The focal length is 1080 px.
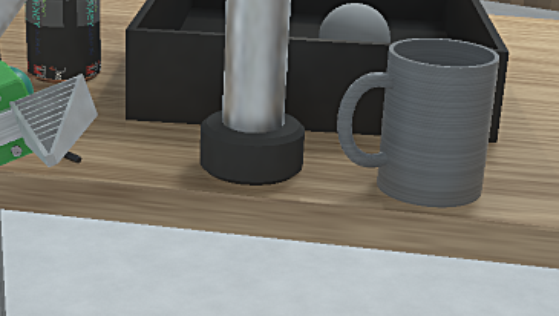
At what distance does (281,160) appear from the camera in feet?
2.489

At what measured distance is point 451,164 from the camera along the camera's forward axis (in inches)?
28.83

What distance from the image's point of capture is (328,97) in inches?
34.04

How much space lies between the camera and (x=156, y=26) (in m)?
0.974

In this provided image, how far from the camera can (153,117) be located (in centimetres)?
87.7

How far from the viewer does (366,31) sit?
3.218 feet

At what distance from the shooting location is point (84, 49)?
0.955 meters
